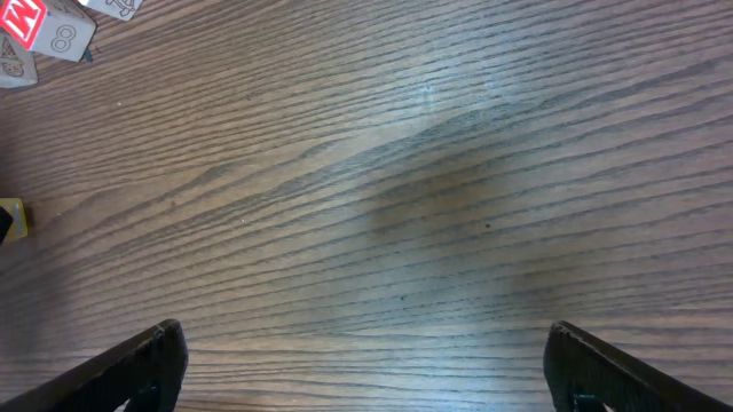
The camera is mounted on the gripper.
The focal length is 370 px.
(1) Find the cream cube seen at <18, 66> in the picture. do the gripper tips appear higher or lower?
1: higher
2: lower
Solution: 2
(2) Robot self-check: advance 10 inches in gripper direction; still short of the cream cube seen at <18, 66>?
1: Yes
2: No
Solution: 2
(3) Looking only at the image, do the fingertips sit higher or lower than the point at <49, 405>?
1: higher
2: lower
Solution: 1
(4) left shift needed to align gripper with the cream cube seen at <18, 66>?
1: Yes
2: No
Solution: 1
